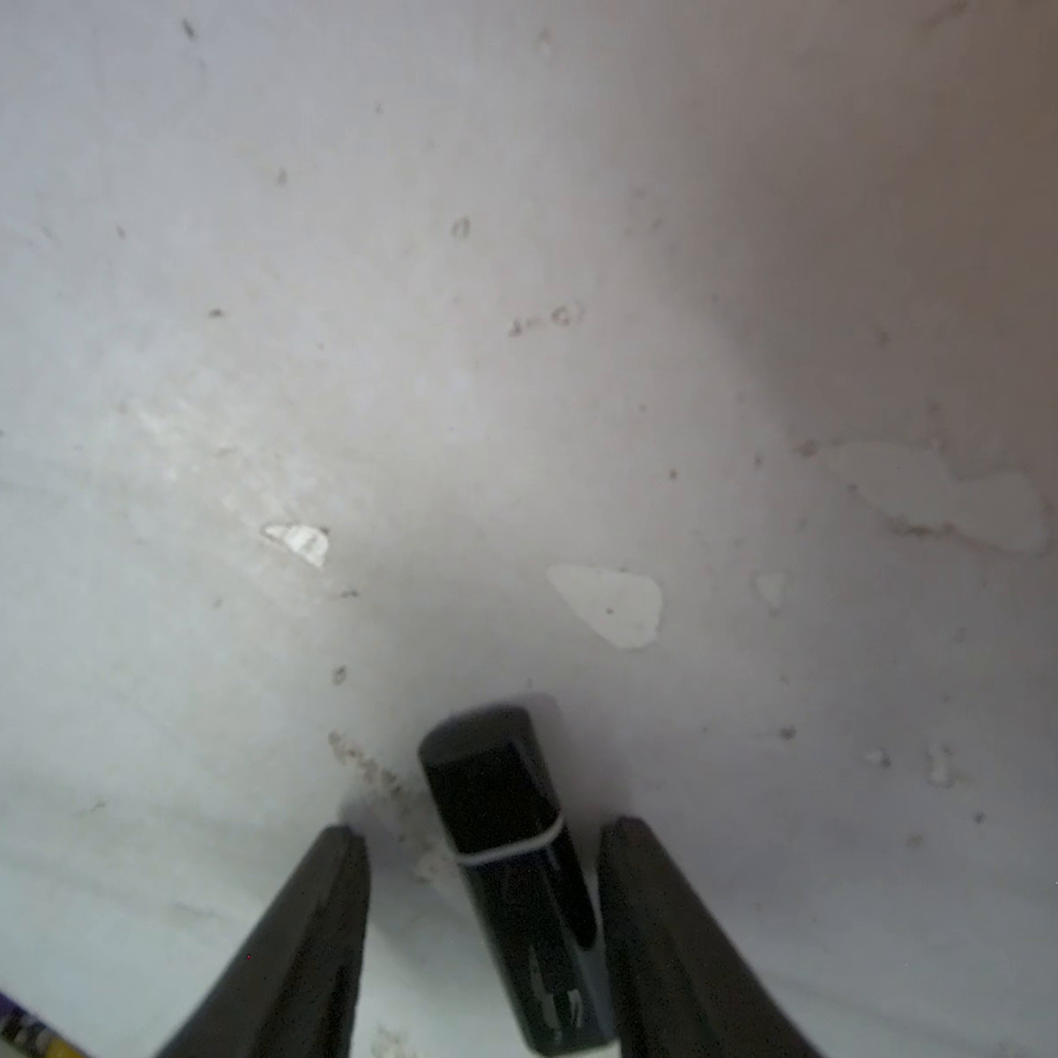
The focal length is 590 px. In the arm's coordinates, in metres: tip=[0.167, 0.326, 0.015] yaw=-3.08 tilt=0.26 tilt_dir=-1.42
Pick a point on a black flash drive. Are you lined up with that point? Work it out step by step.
Black flash drive: pixel (516, 870)
Spot straight below the gripper: (480, 858)
Gap right in the picture ≈ 0.005 m
Gap up in the picture ≈ 0.005 m (as if seen from straight overhead; perspective puts the point's pixel below the landing spot)
Picture right, in the arm's axes = (cos(yaw), sin(yaw)) = (cos(-3.08), sin(-3.08)) = (-0.998, -0.062)
Picture up, in the arm's axes = (-sin(yaw), cos(yaw)) = (0.062, -0.998)
Move = gap right × picture right + gap up × picture up = 0.005 × (-0.998, -0.062) + 0.005 × (0.062, -0.998) = (-0.005, -0.005) m
Goal = tip + move = (0.167, 0.326) + (-0.005, -0.005) = (0.162, 0.321) m
Distance to move = √((-0.005)² + (-0.005)²) = 0.007 m
Lined up (within 0.02 m)? 0.007 < 0.02, so yes
